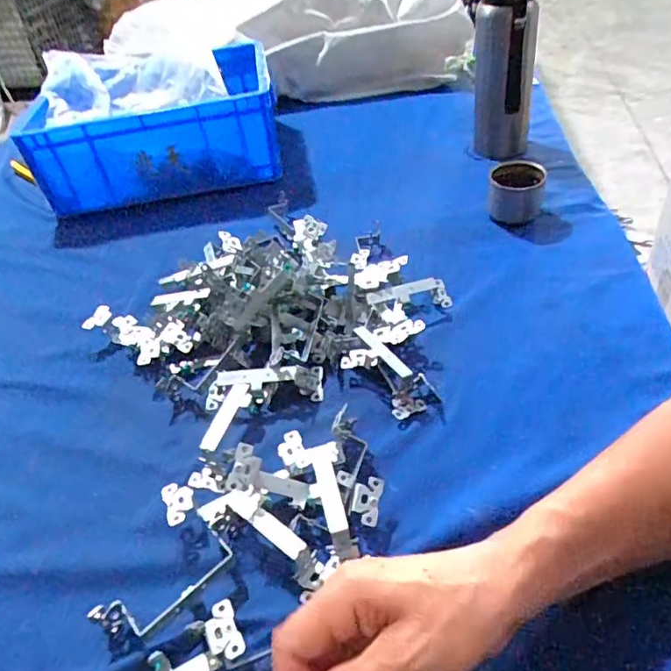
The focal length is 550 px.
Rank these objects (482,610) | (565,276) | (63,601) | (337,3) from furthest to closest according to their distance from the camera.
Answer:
(337,3)
(565,276)
(63,601)
(482,610)

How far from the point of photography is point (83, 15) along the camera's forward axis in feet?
7.320

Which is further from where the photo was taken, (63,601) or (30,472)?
(30,472)

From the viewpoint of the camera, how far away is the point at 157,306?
54.1 centimetres

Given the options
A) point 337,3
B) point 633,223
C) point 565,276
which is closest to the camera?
point 565,276

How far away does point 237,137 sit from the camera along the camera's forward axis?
69.1cm

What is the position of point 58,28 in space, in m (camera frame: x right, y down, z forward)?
(-1.155, -1.280, 2.274)

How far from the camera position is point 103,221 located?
0.715 meters

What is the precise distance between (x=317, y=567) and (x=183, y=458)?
0.473 feet

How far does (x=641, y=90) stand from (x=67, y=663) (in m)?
2.896

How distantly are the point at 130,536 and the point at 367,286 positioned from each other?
28.8cm

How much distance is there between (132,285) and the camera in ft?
1.923

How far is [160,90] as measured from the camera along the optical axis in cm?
76.2

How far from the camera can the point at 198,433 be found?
1.509 ft

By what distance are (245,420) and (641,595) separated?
304mm

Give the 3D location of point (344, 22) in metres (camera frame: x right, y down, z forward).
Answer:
(0.013, -0.475, 0.823)

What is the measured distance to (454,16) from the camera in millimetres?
861

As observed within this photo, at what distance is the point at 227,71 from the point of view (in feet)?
2.503

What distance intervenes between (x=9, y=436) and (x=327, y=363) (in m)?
0.285

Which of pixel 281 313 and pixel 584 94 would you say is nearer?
pixel 281 313

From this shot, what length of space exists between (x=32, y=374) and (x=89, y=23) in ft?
7.588

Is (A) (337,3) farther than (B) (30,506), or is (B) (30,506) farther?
(A) (337,3)

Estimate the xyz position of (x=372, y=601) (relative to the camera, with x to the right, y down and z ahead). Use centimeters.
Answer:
(1.8, 13.1, 27.0)
